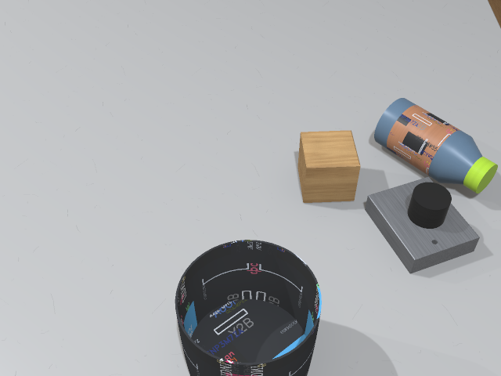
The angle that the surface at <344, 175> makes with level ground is 90°.
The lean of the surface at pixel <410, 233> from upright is 90°.
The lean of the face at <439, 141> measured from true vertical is 59°.
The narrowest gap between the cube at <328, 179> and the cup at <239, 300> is 11.0 cm.
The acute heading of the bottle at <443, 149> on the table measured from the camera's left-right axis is 48°.
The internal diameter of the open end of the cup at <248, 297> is 8.9 cm.
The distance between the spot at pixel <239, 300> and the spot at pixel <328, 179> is 13.2 cm.
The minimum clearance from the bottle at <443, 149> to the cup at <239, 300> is 18.7 cm.
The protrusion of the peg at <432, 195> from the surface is 2.3 cm.
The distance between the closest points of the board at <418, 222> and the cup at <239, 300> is 10.3 cm.
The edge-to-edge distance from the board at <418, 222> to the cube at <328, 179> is 1.3 cm.
